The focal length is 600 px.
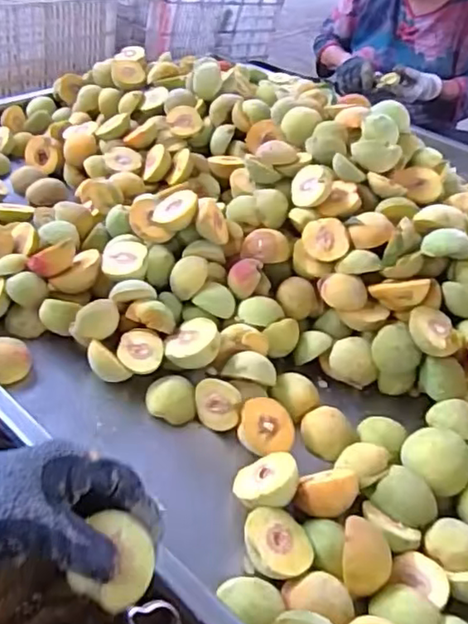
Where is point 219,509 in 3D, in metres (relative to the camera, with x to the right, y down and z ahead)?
(-0.015, 0.174, 0.573)

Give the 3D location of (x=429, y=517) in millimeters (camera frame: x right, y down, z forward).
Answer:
(173, 180, 592)

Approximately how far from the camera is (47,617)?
80.9 cm

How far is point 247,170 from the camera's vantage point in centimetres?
81.2

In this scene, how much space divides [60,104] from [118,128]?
24.6 cm

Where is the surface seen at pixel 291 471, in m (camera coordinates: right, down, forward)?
(0.050, 0.140, 0.571)

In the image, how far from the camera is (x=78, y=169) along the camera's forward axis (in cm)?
91.2

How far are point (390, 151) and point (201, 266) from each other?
0.974 ft

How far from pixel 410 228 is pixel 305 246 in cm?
12.4

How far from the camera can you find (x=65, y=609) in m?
0.822

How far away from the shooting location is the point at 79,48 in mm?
1307

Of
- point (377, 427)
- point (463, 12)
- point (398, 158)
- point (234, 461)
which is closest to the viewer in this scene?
point (234, 461)

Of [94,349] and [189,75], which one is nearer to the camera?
[94,349]

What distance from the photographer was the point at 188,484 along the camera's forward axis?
57.9cm

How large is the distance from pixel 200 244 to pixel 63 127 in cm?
41.0

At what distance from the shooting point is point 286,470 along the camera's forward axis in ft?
1.889

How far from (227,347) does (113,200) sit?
0.266 m

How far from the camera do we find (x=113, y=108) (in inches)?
38.21

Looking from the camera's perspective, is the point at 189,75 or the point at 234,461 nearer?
the point at 234,461

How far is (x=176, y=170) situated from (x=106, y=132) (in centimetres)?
15.1

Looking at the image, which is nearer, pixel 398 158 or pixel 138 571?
pixel 138 571

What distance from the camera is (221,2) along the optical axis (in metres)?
1.440

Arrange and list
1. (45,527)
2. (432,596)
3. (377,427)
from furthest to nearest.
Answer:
1. (377,427)
2. (432,596)
3. (45,527)
